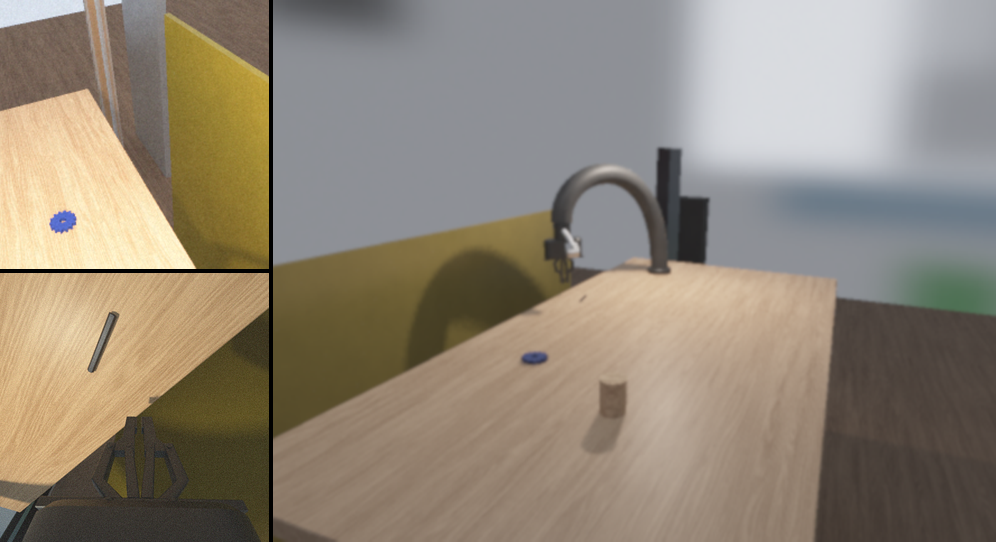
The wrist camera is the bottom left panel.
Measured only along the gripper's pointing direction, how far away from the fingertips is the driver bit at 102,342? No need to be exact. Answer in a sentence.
I'd say 4 cm.

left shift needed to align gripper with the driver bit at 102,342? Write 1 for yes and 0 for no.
1

